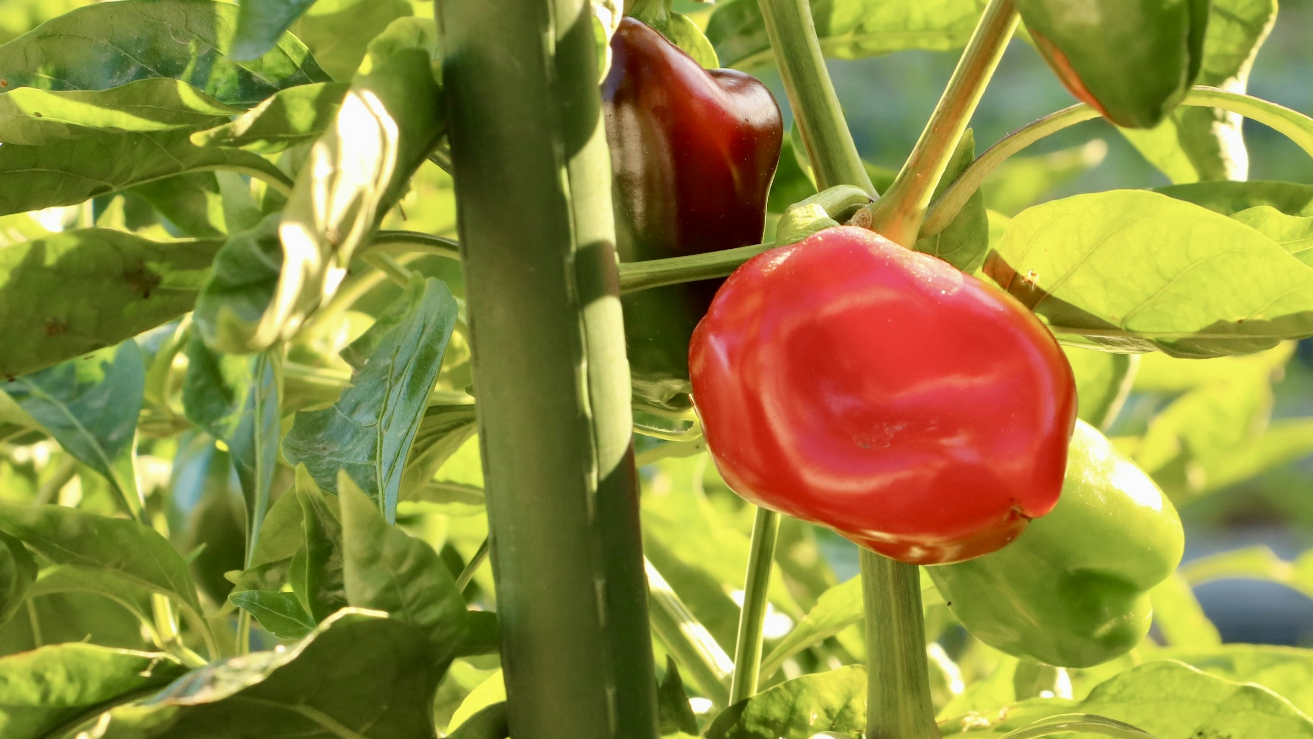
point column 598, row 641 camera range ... 43.8 centimetres.
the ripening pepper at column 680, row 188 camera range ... 52.4 centimetres.
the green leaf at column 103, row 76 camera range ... 51.6 centimetres.
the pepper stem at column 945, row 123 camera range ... 49.9 centimetres.
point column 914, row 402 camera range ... 47.5 centimetres.
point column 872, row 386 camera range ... 47.7 centimetres.
